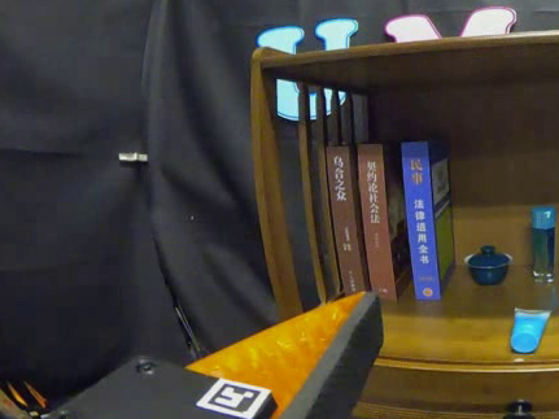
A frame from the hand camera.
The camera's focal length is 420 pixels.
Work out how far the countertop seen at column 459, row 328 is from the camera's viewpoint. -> Looks like 48 cm.
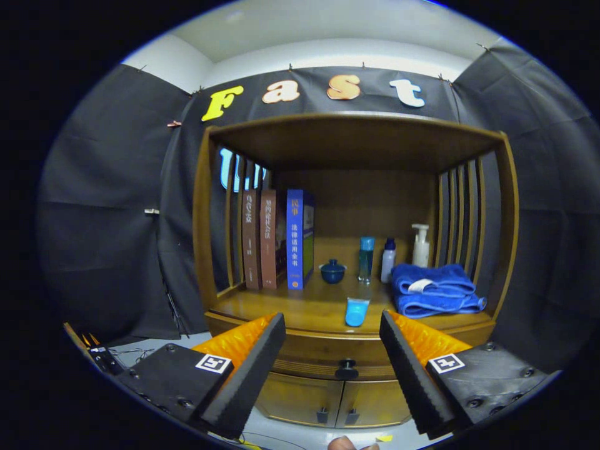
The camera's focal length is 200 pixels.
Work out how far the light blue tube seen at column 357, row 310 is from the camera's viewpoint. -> Looks like 31 cm.
